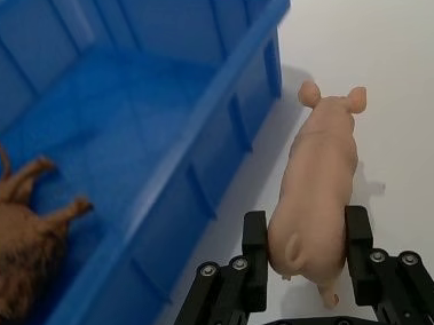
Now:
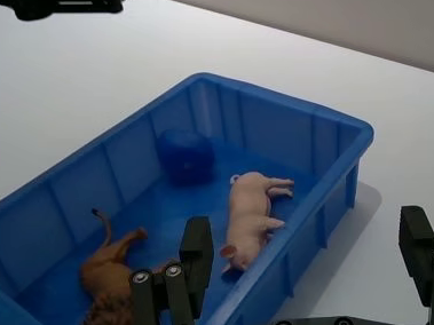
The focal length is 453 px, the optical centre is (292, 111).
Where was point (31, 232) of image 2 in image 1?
out of view
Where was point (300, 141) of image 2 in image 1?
[202, 26]
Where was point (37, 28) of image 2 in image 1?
out of view
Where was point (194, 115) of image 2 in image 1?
[61, 16]
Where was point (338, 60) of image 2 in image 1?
out of view
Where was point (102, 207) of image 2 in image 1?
out of view
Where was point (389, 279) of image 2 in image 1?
hidden
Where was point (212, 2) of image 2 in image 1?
out of view
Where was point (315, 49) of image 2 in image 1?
out of view
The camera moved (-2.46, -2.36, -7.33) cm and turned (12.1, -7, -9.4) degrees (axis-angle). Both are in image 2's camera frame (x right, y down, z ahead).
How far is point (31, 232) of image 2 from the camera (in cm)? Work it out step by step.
Same point in image 1: out of view, so can't triangulate
Estimated depth ≈ 30.1 cm
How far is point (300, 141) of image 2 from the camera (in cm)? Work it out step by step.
Same point in image 1: (202, 26)
Lens distortion: small
Corrected for the turn = (202, 26) rotated by (-12.1, 7, 9.4) degrees = (266, 114)
Shift in x = 266 - 300 = -34 px
Pixels from centre = 266 - 292 = -26 px
Depth = (focal length × move right - pixels from centre × move ahead) / shift = (453 × (-2.46) - (-26) × (-7.33)) / (-34) = (-1114.38 - 190.58) / (-34) = -1304.96 / (-34) = 38.4 cm
